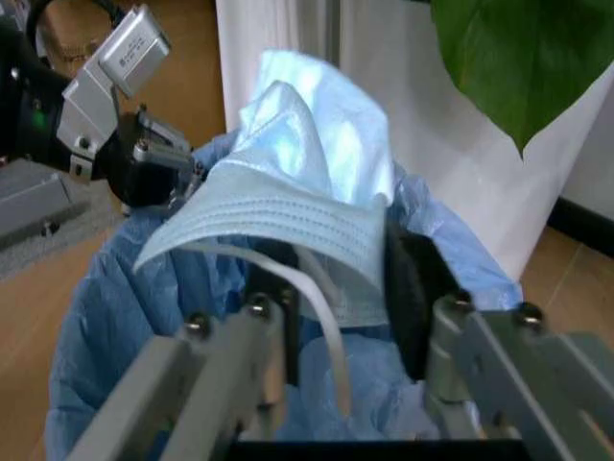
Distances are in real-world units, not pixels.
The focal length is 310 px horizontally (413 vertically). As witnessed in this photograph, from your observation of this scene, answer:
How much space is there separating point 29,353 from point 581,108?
927mm

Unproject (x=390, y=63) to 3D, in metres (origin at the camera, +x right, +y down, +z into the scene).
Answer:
(0.105, -0.151, 0.368)

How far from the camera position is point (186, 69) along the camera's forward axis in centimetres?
76.7

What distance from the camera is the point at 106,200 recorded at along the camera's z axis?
901 mm

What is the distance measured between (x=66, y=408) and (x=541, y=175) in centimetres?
48.9

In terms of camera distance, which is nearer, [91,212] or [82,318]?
[82,318]

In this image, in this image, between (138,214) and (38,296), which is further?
(38,296)

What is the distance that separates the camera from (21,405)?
0.518 metres

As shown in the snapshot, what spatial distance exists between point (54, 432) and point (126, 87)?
0.510 feet

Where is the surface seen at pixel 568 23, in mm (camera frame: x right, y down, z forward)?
(186, -109, 212)

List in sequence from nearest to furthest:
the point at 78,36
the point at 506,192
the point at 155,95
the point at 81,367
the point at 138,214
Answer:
the point at 81,367 → the point at 138,214 → the point at 506,192 → the point at 78,36 → the point at 155,95

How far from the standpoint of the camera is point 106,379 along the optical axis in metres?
0.190

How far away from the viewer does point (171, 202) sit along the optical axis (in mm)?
236

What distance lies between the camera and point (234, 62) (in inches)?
26.29

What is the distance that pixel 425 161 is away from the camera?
0.388 metres

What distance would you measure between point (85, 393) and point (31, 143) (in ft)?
0.396

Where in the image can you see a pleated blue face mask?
(296, 191)

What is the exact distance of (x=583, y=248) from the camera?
697 mm
